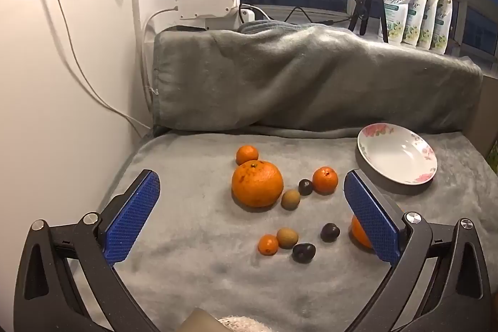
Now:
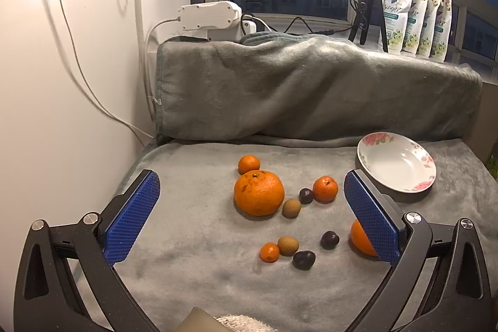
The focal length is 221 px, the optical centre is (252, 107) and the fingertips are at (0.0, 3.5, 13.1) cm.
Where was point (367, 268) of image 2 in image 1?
[368, 261]
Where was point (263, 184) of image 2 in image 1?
[261, 174]
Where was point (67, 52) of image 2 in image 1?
[63, 42]
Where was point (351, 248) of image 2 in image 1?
[351, 240]
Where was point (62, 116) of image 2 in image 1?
[58, 107]
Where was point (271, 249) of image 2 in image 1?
[270, 242]
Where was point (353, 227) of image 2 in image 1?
[354, 220]
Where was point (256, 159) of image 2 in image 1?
[254, 149]
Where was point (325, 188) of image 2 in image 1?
[325, 179]
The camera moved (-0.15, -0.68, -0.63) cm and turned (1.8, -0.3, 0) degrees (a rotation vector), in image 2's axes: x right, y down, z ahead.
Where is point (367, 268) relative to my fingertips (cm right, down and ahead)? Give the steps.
Same point in image 1: (368, 261)
Lens distortion: too large to triangulate
Estimated depth ≈ 19.6 cm
Right of the camera ≈ 14.7 cm
Down from the camera ≈ 20.4 cm
From the fingertips = (right, down, depth) - fingertips = (14.7, 20.4, 19.6) - (0.0, 3.5, 13.1) = (14.7, 16.9, 6.5) cm
Would closing now pinch that exact spot? no
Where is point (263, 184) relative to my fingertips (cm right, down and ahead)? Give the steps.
Same point in image 1: (261, 174)
Lens distortion: small
Without the rotation = (261, 174) rotated by (-1.8, 0.3, 0) degrees = (262, 182)
Parallax in y = 182 - 184 = -2 px, too small to triangulate
Estimated depth ≈ 28.7 cm
Right of the camera ≈ 1.4 cm
Down from the camera ≈ 10.5 cm
From the fingertips = (right, down, depth) - fingertips = (1.4, 10.5, 28.7) - (0.0, 3.5, 13.1) = (1.4, 7.0, 15.6) cm
Would closing now pinch that exact spot? no
